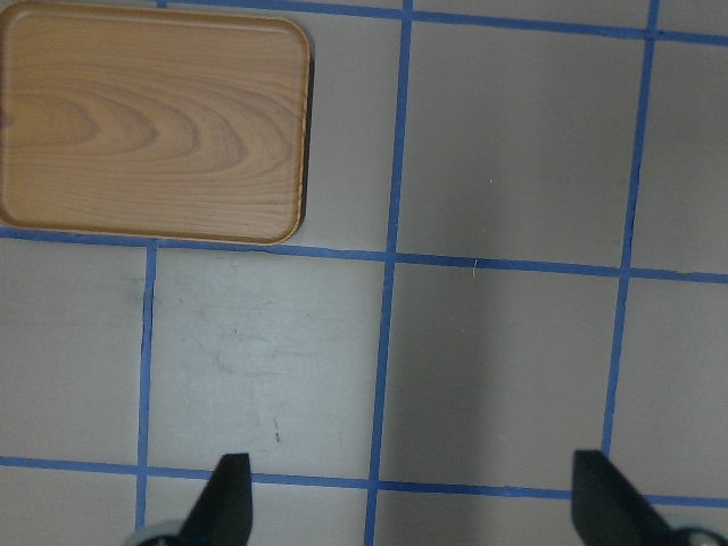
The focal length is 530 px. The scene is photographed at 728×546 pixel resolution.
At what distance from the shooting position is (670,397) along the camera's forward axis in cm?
55.1

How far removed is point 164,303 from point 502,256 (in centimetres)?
34.9

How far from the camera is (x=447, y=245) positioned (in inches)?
21.16

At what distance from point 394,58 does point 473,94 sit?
0.287ft

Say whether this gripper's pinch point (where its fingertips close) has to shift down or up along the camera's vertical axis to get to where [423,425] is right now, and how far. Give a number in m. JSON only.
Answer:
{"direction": "down", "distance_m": 0.103}

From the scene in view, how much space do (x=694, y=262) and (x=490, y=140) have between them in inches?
9.68

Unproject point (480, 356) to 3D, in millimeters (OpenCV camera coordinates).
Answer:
(116, 88, 546)

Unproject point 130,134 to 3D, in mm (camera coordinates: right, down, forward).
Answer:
(-238, -137, 524)

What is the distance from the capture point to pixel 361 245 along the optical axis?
536mm

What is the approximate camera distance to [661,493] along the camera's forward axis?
0.559 meters

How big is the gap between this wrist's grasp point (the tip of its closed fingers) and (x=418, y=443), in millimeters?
411

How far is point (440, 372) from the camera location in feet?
1.792

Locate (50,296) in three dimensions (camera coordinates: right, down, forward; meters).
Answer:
(-0.325, 0.025, 0.535)

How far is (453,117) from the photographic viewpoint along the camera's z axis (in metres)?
0.529

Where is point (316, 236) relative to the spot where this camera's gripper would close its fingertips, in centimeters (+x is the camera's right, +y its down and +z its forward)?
(-6.5, -9.5, 37.5)

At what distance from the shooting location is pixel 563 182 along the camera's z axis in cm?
53.5

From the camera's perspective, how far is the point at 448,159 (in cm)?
53.2

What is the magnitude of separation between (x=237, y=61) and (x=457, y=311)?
1.096 ft

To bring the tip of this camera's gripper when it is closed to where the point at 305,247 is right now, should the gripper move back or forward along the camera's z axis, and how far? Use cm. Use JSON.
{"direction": "forward", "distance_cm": 37.5}

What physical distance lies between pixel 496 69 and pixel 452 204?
0.460 ft

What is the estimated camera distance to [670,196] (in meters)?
0.537

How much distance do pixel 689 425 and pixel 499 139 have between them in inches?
14.27
